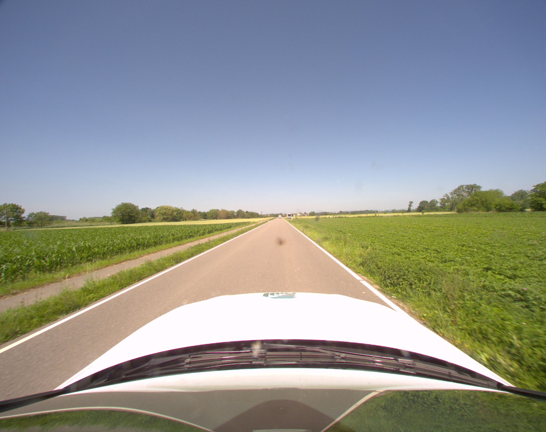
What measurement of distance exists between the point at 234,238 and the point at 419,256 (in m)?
12.0

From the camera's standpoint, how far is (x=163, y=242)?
52.2ft

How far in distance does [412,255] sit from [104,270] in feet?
40.8

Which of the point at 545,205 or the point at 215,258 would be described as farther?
the point at 545,205

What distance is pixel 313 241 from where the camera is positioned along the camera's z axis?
1188 cm

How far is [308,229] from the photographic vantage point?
1962 centimetres

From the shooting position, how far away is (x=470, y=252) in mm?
8187

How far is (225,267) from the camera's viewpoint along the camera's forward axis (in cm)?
645

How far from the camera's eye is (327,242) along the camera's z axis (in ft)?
34.5

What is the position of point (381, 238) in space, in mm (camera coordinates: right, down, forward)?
(6833, 1533, 13316)

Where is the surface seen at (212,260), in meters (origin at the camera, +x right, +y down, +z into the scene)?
(-2.41, 1.69, 7.65)

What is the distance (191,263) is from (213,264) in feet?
3.44

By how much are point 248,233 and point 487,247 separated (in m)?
16.8

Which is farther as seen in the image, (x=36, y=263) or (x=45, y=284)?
(x=36, y=263)

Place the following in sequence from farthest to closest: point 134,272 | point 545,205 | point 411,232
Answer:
1. point 545,205
2. point 411,232
3. point 134,272

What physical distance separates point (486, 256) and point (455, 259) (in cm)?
182

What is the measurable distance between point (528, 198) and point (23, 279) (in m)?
113

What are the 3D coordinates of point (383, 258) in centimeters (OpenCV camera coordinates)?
(276, 112, 531)

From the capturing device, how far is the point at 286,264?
21.2 feet

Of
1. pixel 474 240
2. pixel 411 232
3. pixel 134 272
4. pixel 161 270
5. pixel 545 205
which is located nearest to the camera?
pixel 134 272

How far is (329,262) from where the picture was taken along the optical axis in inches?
263

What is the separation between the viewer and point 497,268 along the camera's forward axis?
557 cm

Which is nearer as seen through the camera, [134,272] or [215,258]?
[134,272]
